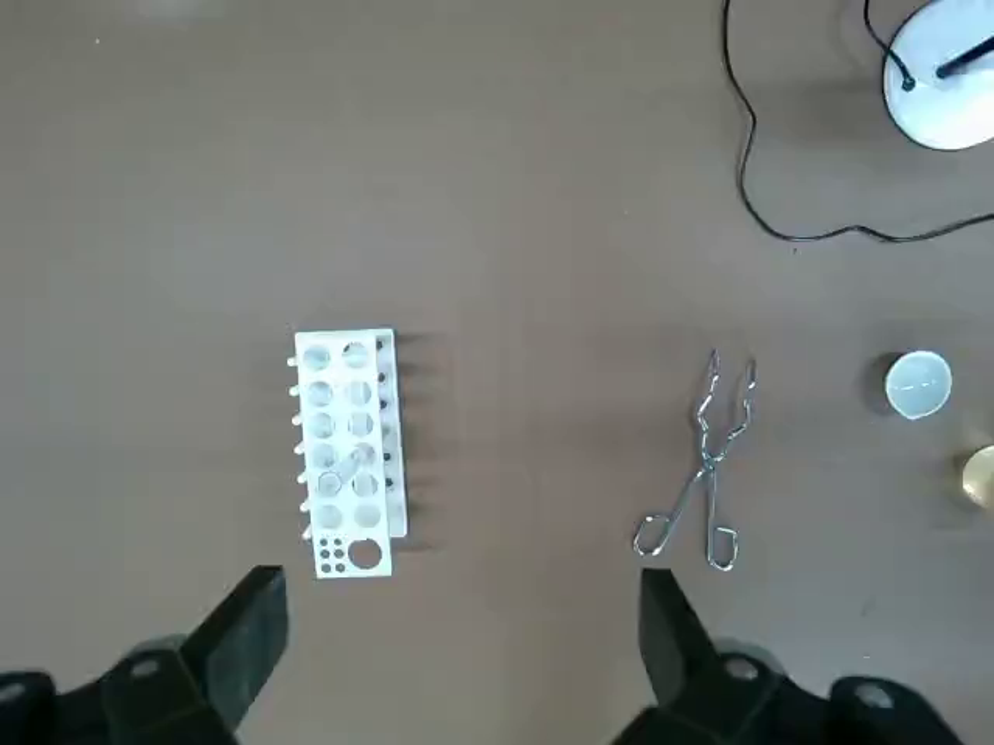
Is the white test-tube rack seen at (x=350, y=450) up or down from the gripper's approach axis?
Down
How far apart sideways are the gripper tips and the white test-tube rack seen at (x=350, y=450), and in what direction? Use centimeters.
Left: 13.1cm
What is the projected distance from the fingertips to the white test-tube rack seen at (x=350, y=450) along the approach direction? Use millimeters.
372mm
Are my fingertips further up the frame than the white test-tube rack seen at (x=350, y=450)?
No
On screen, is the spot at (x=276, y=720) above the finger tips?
No
